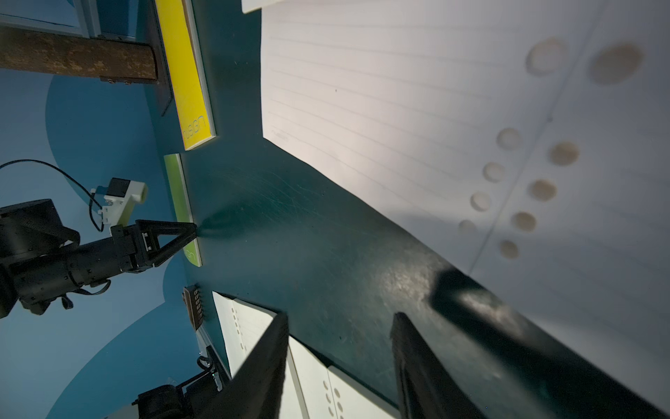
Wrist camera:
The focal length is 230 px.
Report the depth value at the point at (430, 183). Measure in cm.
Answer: 8.8 cm.
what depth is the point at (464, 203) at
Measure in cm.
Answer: 8.0 cm.
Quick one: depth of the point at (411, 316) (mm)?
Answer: 106 mm.
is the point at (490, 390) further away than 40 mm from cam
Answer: Yes.
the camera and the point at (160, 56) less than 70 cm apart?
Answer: Yes.
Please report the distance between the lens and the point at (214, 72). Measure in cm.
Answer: 22.8 cm.
